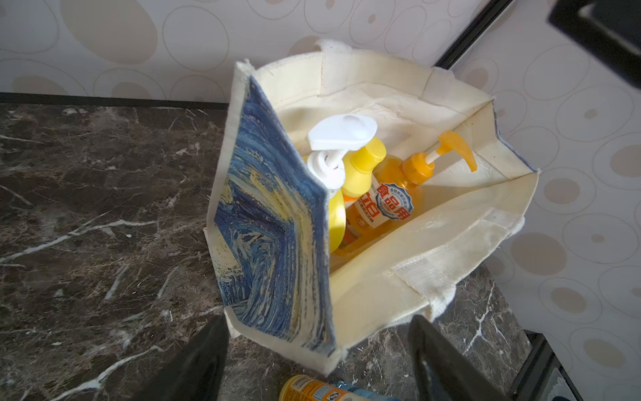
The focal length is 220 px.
<question>For alignment with the white pump, how much vertical motion in the tool frame does the gripper need? Report lengths in mm. Reply in plain English.</question>
<answer>Should be 61 millimeters up.</answer>
<question>sideways offset the white pump vs gripper
Report lengths in mm. Reply in plain English.</question>
<answer>Roughly 16 millimeters right for the white pump.</answer>
<question>Looking at the gripper, is the big yellow bottle seen at [390, 205] off to its left or its right? Reply in plain English.</question>
<answer>Right!</answer>
<question>you're the gripper. is the bag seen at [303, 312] less than 10 millimeters from your fingertips? Reply YES or NO.</question>
<answer>NO</answer>
<question>Looking down the gripper's axis, how far ahead of the tips is the big yellow bottle seen at [390, 205]? Report lengths in mm. Reply in plain English.</question>
<answer>Close to 198 millimeters.</answer>
